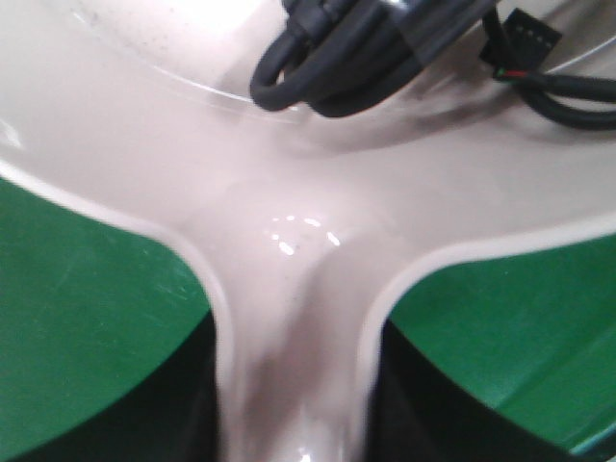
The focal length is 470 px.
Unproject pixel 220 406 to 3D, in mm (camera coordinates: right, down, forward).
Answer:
(-13, 35, 86)

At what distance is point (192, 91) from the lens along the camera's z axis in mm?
146

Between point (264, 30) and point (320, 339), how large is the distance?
91 millimetres

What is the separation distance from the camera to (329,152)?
138 millimetres

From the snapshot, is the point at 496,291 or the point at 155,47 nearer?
the point at 155,47

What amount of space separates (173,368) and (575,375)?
0.569ft

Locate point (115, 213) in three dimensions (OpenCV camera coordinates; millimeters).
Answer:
(-34, 0, 92)

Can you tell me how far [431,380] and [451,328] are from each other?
117 mm

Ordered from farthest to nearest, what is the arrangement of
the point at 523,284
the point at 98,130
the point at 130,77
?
1. the point at 523,284
2. the point at 130,77
3. the point at 98,130

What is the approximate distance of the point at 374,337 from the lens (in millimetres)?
89

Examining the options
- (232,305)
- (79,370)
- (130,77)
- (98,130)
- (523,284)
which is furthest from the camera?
(79,370)

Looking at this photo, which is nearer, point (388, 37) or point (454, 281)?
point (388, 37)

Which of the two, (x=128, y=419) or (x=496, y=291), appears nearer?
(x=128, y=419)

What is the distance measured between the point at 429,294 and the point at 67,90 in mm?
140

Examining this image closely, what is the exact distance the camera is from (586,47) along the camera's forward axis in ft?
0.425

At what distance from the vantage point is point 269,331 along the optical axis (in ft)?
0.327

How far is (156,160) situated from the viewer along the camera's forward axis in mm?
119

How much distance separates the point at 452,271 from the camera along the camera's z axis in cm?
17.7

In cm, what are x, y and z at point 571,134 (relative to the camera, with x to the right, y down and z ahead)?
(6.8, -1.9, 11.6)

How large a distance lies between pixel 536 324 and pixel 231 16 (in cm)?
15.5

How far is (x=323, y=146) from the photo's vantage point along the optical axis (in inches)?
5.49

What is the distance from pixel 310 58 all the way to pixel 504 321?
134mm

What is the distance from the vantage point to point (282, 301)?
0.344 ft
